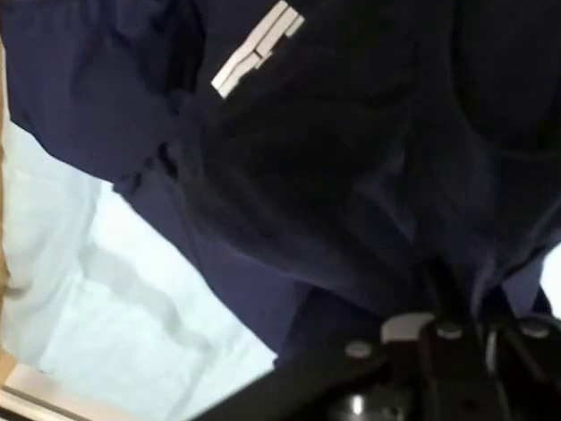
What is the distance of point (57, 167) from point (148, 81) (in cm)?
28.6

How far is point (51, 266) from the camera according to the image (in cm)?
85.4

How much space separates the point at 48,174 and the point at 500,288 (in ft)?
1.962

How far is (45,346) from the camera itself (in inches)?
42.14

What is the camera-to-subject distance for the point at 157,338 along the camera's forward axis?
943mm

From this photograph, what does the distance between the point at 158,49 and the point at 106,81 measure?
0.124ft

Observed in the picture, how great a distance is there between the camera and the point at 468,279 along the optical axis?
0.497 feet

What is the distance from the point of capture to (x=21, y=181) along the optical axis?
27.42 inches

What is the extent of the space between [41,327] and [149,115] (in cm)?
69.9

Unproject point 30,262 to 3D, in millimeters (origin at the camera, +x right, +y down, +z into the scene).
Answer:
(-309, 65, 850)

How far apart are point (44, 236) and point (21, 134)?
19.3 cm

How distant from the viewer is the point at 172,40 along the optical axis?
0.411 metres

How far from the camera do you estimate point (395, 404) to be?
0.391 ft

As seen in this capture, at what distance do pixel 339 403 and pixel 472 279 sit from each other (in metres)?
0.057

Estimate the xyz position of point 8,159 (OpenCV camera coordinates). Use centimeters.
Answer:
(-26.4, -4.9, 67.4)

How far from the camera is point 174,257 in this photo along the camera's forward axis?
2.533 feet

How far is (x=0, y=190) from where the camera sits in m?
0.753

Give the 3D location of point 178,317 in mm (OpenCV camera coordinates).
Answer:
(-133, 142, 878)
